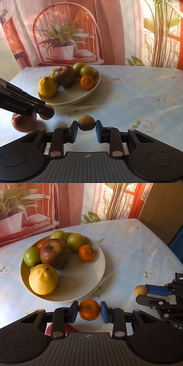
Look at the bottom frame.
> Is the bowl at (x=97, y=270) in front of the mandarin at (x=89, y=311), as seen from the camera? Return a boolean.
false
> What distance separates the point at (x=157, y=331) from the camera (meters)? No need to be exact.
0.05 meters
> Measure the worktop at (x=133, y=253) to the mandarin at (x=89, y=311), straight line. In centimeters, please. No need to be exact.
24 centimeters
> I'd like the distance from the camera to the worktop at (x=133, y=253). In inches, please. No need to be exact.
12 inches
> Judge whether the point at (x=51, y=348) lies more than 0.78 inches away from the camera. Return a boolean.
true
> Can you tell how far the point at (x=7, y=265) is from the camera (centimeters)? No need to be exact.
22 centimeters
